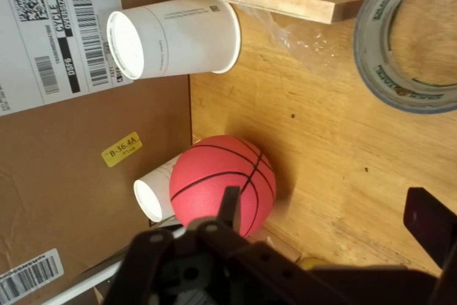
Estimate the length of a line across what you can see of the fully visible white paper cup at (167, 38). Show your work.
Real span ~ 13.0 cm
Edge pixels: (108, 43), (240, 33)
Apparent span = sqrt((240 - 108)**2 + (43 - 33)**2) = 132 px
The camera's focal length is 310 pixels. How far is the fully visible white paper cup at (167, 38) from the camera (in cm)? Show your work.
Depth = focal length * real span / apparent span = 310 * 13.0 / 132 = 30.5 cm
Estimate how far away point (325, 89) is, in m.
0.29
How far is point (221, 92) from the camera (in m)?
0.39
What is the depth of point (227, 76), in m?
0.37
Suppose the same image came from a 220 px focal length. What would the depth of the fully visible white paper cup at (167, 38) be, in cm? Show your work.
Depth = focal length * real span / apparent span = 220 * 13.0 / 132 = 21.7 cm
